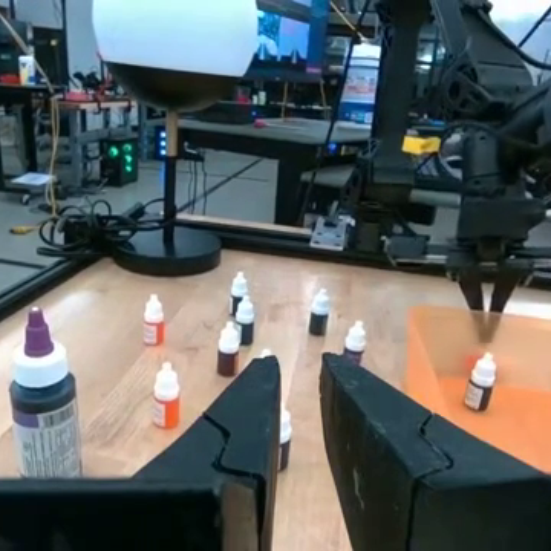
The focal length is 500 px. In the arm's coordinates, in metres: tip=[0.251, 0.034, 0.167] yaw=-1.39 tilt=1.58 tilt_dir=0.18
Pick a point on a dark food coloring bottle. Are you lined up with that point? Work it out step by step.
Dark food coloring bottle: pixel (484, 372)
Spot straight below the gripper: below the picture
Gap right in the picture: about 0.187 m
Gap up in the picture: about 0.255 m
Picture right, in the arm's axes = (cos(yaw), sin(yaw)) = (cos(-1.39), sin(-1.39)) = (0.180, -0.984)
Picture up, in the arm's axes = (-sin(yaw), cos(yaw)) = (0.984, 0.180)
Move = gap right * picture right + gap up * picture up = 0.187 * (0.180, -0.984) + 0.255 * (0.984, 0.180) = (0.285, -0.138) m
Goal = tip + move = (0.251, 0.034) + (0.285, -0.138) = (0.536, -0.104) m
Distance to move = sqrt(0.285^2 + (-0.138)^2) = 0.317 m
Lined up (within 0.02 m)? 0.317 >= 0.02, so no
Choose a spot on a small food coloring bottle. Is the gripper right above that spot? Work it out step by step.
Small food coloring bottle: pixel (155, 326)
Spot straight below the gripper: below the picture
Gap right in the picture: about -0.091 m
Gap up in the picture: about 0.335 m
Picture right, in the arm's axes = (cos(yaw), sin(yaw)) = (cos(-1.39), sin(-1.39)) = (0.180, -0.984)
Picture up, in the arm's axes = (-sin(yaw), cos(yaw)) = (0.984, 0.180)
Move = gap right * picture right + gap up * picture up = -0.091 * (0.180, -0.984) + 0.335 * (0.984, 0.180) = (0.313, 0.150) m
Goal = tip + move = (0.251, 0.034) + (0.313, 0.150) = (0.564, 0.184) m
Distance to move = sqrt(0.313^2 + 0.150^2) = 0.347 m
Lined up (within 0.02 m)? 0.347 >= 0.02, so no
